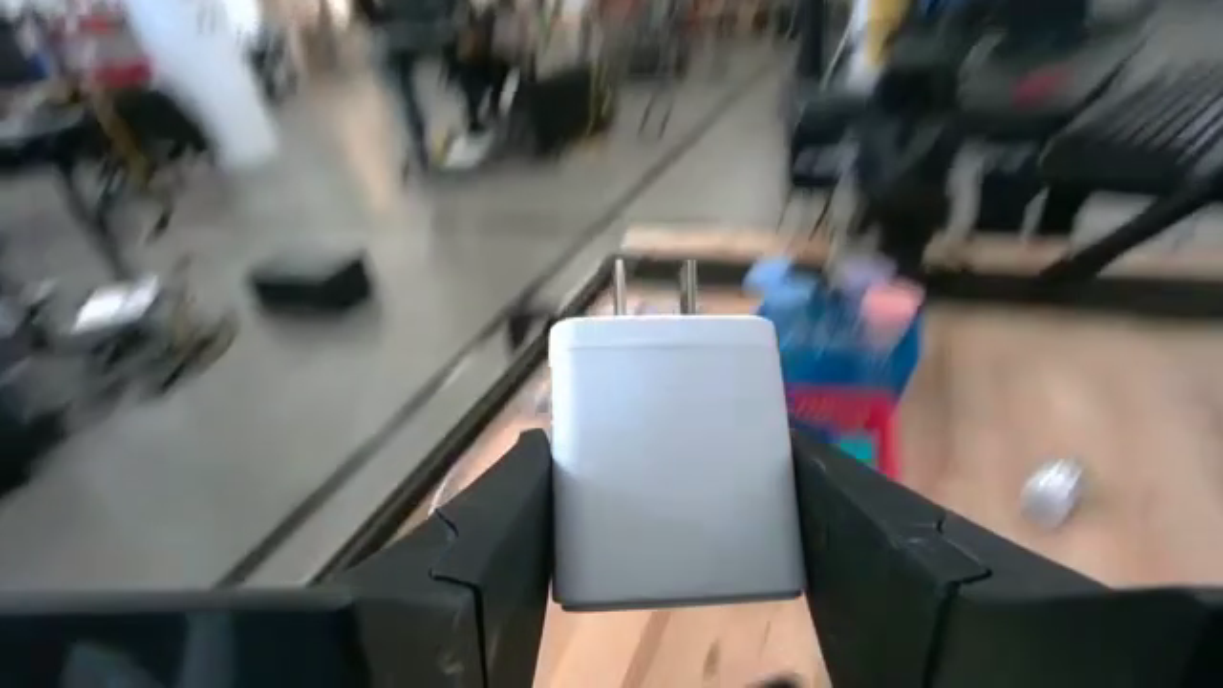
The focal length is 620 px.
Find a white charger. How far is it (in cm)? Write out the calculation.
Position in the image: (673, 469)
Endpoints: (674, 317), (679, 603)
Apparent size = √((679 − 674)² + (603 − 317)²) = 286 px
Real size ≈ 4.3 cm
Distance from the camera = focal length × real size / apparent size = 620 × 4.3 / 286 = 9.3 cm
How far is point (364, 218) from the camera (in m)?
3.944
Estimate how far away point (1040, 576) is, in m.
0.059
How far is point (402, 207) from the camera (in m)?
4.032
